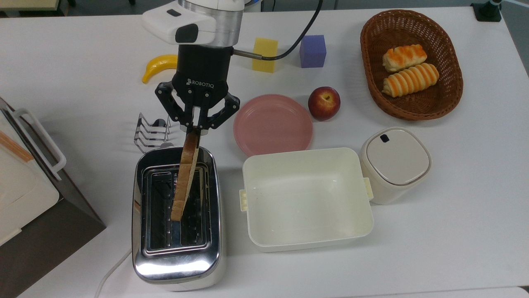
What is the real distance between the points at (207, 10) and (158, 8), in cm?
6.5
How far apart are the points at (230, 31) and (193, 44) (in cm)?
5.7
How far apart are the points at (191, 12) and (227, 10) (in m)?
0.045
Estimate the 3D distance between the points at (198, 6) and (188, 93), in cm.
13.3
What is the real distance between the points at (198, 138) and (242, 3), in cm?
22.0
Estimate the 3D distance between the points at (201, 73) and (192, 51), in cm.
3.3
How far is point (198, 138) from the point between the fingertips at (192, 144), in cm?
2.5
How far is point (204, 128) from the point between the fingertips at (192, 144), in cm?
4.5
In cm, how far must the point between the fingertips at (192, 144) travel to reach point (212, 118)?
6.0
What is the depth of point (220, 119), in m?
0.575
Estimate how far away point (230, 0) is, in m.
0.462
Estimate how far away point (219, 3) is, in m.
0.457
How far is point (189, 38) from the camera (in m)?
0.458
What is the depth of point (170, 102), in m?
0.561
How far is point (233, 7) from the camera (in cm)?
46.9
